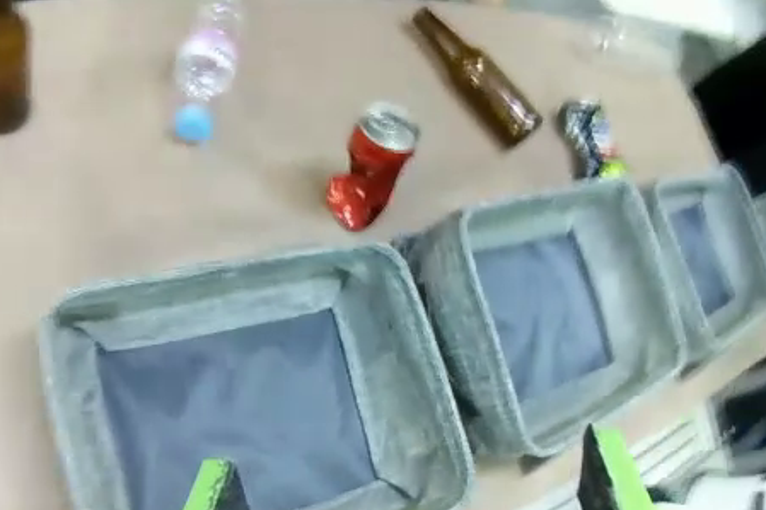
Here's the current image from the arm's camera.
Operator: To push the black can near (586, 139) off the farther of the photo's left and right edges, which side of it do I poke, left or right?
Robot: right
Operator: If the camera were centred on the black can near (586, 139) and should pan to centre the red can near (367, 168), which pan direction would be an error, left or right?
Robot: right
